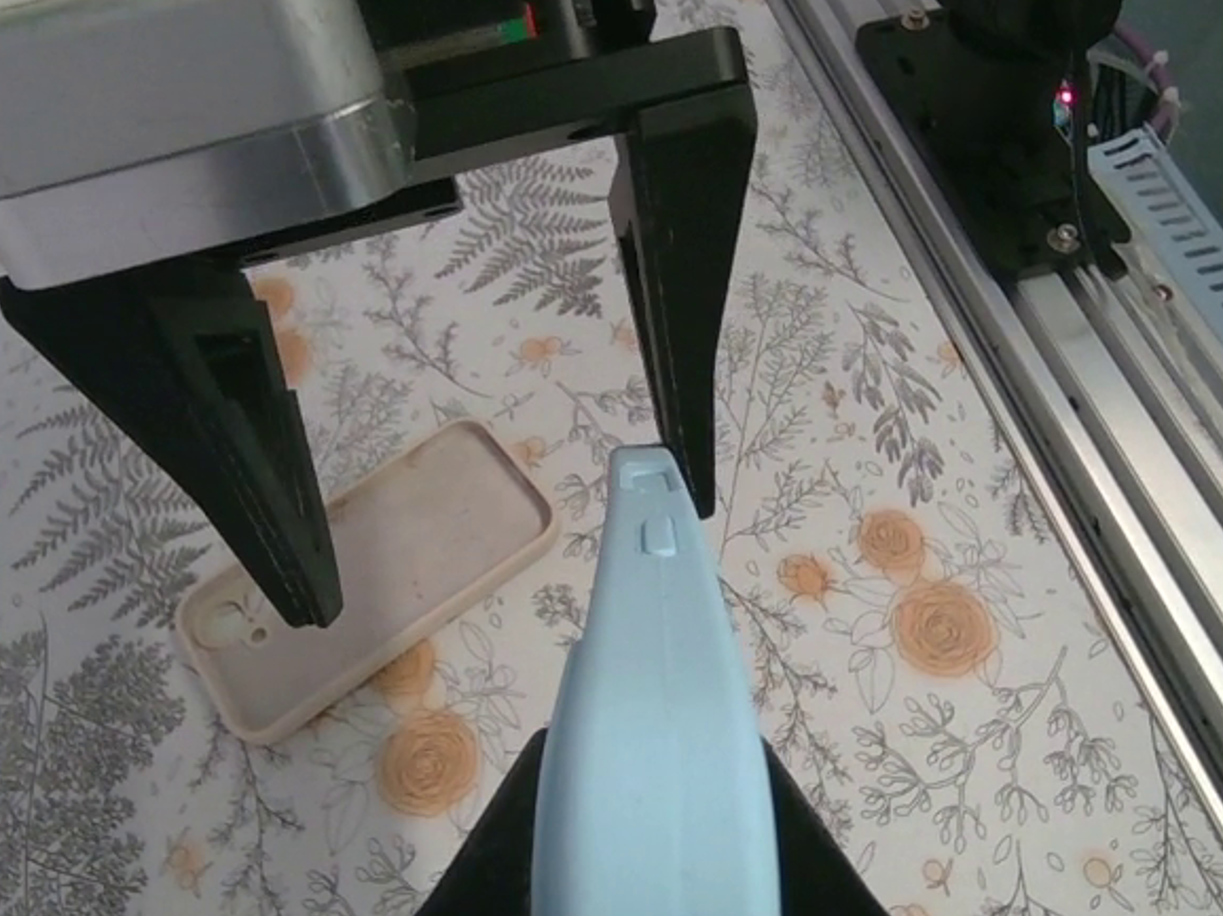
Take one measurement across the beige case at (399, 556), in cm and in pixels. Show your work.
True span: about 15.3 cm
Edge pixels: (205, 686), (524, 474)
Span in the image = sqrt((524 - 205)^2 + (686 - 474)^2) = 383 px
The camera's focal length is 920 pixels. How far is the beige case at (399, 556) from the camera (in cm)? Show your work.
Depth = focal length * true span / span in the image = 920 * 15.3 / 383 = 36.8 cm
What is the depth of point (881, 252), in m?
0.46
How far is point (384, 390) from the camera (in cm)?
43.3
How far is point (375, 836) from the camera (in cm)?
33.0
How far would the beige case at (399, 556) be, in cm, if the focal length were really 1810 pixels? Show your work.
Depth = focal length * true span / span in the image = 1810 * 15.3 / 383 = 72.3 cm
